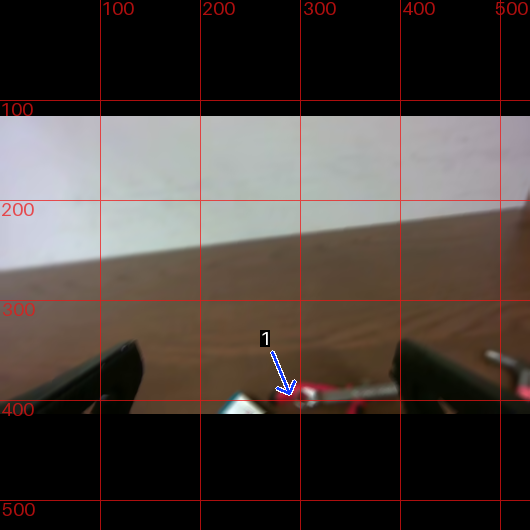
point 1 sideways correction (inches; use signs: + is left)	-1.0
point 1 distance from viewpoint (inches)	10.4
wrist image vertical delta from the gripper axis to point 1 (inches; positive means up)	-6.1
